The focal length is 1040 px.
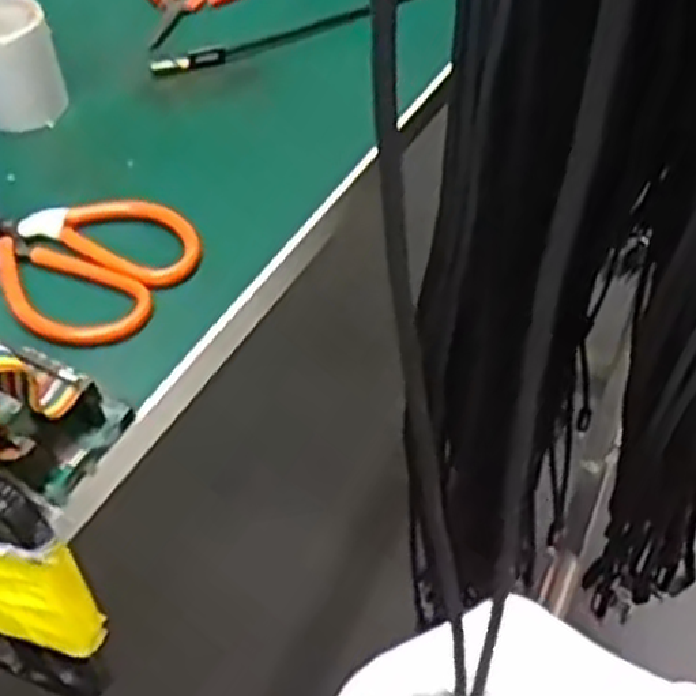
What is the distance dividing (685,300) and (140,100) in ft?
0.98

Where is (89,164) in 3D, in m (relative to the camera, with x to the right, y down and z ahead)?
(-0.133, -0.095, 0.543)

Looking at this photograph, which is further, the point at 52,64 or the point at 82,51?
the point at 82,51

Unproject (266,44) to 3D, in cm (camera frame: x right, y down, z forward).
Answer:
(-4.3, -16.0, 54.9)

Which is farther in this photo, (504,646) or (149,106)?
(149,106)

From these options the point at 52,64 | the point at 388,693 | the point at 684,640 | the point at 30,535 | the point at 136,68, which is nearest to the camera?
the point at 30,535

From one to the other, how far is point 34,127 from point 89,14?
0.11m

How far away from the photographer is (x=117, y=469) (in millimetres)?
388

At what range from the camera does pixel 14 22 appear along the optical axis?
1.613 feet

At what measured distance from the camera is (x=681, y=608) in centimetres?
122.4

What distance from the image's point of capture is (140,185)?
0.54 meters

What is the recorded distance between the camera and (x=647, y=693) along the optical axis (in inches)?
13.65

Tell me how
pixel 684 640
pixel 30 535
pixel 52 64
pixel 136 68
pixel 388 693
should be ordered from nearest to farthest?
1. pixel 30 535
2. pixel 388 693
3. pixel 52 64
4. pixel 136 68
5. pixel 684 640

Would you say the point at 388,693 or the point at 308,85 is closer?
the point at 388,693

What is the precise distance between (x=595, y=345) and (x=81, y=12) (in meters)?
0.53

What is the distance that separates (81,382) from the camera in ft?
1.20

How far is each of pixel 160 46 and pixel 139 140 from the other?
2.25 inches

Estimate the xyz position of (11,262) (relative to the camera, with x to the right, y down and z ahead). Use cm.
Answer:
(-14.1, -3.6, 44.6)

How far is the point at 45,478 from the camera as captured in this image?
14.41 inches

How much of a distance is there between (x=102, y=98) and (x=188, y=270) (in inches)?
6.15

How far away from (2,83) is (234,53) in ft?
0.40

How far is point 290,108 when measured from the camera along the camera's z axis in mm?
541

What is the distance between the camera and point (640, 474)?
49.9 cm
